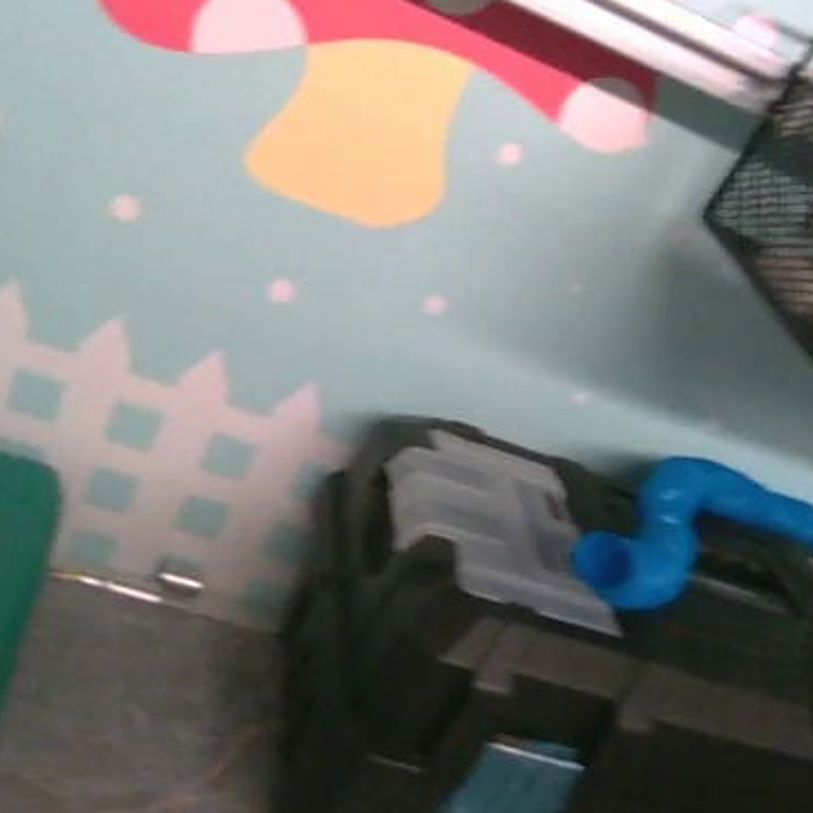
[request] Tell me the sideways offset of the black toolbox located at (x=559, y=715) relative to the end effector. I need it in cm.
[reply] 7.2 centimetres to the right
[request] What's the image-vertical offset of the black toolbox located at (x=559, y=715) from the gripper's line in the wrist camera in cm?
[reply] 24.2 centimetres down
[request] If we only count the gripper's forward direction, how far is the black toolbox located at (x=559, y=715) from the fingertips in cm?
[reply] Around 21.6 centimetres
